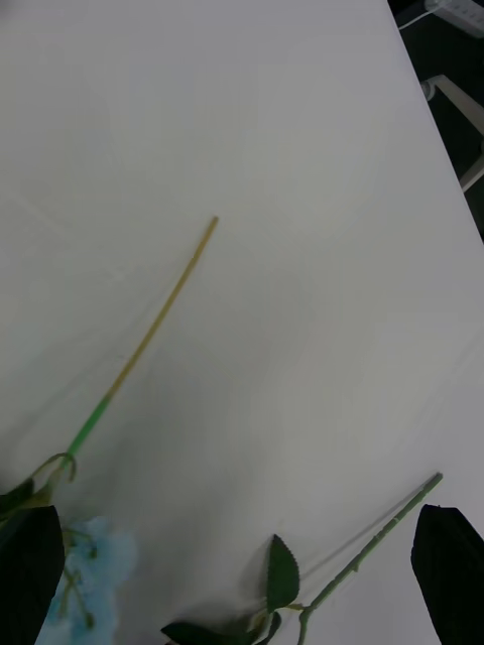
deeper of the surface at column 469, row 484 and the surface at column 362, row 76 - the surface at column 469, row 484
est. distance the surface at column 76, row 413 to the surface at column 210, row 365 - 89 mm
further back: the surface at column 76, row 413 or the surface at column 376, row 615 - the surface at column 376, row 615
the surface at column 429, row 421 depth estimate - 391 mm
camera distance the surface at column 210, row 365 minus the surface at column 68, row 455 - 36 mm
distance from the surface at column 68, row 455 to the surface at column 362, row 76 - 336 mm
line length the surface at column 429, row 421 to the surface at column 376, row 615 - 204 mm
